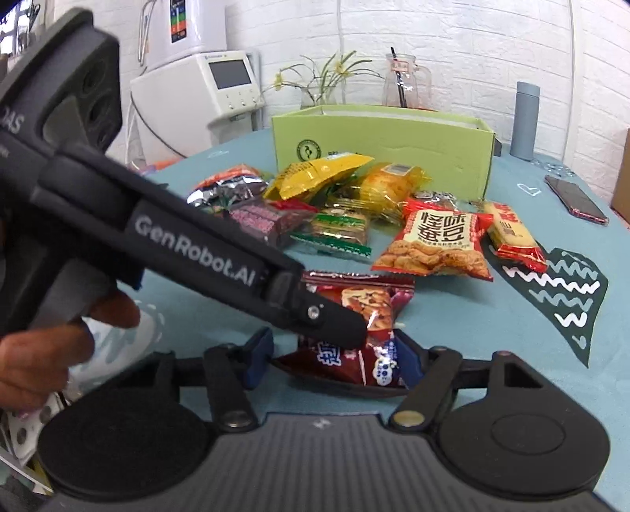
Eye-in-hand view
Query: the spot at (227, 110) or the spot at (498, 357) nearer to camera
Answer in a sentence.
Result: The spot at (498, 357) is closer to the camera.
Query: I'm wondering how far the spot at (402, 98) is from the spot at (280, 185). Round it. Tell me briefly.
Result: Somewhere around 22 inches.
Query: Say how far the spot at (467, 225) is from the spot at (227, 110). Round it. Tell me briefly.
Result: Around 31 inches.
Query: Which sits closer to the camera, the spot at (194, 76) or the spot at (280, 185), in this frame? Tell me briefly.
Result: Closer: the spot at (280, 185)
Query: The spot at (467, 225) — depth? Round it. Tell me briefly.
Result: Roughly 8 inches from the viewpoint.
